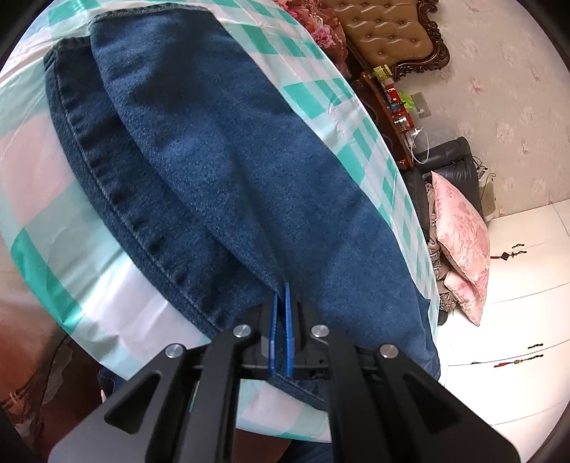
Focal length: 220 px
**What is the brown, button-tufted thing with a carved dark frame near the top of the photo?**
It looks like the upholstered back of an ornate chair or sofa.

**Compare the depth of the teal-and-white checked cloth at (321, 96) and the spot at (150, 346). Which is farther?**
The teal-and-white checked cloth at (321, 96) lies farther out.

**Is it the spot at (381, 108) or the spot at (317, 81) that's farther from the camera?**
That's the spot at (381, 108).

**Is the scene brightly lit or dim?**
Brightly lit

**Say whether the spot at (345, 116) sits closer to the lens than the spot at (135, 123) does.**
Nope

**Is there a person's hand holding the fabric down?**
No

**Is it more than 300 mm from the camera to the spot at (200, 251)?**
Nope

